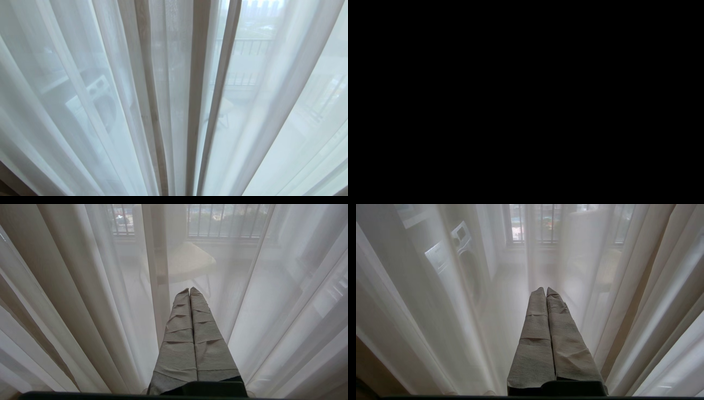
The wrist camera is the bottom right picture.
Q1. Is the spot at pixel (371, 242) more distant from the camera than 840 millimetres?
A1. no

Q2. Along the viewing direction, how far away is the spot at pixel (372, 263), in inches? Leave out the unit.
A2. 20.5

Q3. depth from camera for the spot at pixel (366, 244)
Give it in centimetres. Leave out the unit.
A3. 50.1

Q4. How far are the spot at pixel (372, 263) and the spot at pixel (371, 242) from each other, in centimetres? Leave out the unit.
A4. 5.7

